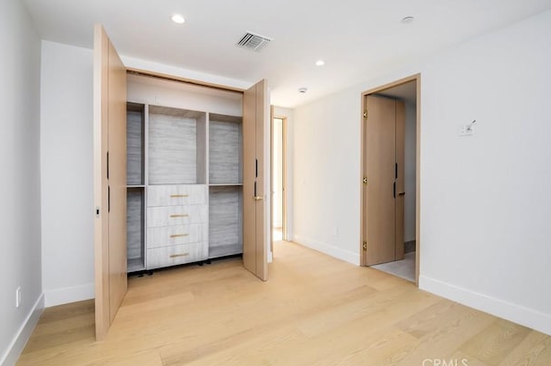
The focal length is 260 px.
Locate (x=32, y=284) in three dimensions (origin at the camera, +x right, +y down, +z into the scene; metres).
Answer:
(-1.95, 0.81, 2.13)

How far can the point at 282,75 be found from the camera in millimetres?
3280

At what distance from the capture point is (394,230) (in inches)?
149

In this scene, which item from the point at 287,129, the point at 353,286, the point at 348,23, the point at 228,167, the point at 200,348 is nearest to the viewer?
the point at 200,348

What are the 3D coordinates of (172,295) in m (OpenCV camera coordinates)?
(-1.02, 1.11, 2.62)

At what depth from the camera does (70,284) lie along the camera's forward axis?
2521 millimetres

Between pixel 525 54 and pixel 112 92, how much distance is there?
3.31 metres

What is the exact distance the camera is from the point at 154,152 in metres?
3.43

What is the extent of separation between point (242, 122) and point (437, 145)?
95.2 inches

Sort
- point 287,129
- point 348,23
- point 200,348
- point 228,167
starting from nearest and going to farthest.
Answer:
point 200,348 → point 348,23 → point 228,167 → point 287,129

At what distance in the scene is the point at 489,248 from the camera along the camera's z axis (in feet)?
7.62

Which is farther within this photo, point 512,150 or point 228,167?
point 228,167

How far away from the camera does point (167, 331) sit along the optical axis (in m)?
2.01

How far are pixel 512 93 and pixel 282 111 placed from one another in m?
3.21

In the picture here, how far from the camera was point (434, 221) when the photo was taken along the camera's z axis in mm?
2736

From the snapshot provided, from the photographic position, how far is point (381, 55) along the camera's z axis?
107 inches

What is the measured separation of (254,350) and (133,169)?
2547mm

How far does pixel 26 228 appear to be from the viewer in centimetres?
200

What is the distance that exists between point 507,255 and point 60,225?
3971 mm

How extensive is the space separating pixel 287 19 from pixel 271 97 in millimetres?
2002

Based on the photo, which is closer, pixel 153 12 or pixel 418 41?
pixel 153 12

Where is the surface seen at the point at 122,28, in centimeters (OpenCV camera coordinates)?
(-130, -132, 224)
